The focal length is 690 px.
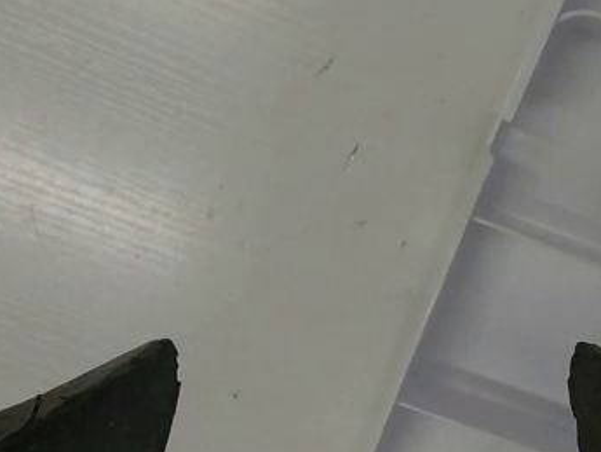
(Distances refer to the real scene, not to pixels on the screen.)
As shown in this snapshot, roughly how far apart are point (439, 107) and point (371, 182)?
1.61 inches

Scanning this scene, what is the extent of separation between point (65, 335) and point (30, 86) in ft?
0.357

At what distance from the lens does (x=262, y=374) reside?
0.311m

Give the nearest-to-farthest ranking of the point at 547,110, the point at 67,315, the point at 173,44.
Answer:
1. the point at 547,110
2. the point at 173,44
3. the point at 67,315

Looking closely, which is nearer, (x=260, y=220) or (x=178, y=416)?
(x=260, y=220)

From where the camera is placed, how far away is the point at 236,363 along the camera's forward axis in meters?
0.312

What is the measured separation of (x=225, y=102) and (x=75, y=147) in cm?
6.7

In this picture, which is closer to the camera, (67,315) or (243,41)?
(243,41)

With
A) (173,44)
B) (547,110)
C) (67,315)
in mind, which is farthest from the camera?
(67,315)

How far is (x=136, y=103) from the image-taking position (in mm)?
295

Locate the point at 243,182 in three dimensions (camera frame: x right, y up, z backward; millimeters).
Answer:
(-23, 18, -294)

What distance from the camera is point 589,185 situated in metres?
0.267

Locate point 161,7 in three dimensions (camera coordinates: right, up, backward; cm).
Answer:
(-5.4, 8.5, -28.5)

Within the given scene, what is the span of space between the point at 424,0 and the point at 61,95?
152 millimetres

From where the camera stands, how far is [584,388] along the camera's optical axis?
0.426ft

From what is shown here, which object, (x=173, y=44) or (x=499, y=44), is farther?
(x=173, y=44)

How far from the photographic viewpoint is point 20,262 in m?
0.318

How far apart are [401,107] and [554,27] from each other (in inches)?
2.59

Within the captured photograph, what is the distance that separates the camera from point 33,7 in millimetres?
293

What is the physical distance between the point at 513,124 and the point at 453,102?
2.5 centimetres

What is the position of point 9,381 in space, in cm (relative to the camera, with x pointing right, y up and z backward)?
(-13.4, -7.2, -33.2)

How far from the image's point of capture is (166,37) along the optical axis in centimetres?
28.7

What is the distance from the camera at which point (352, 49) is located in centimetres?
27.5
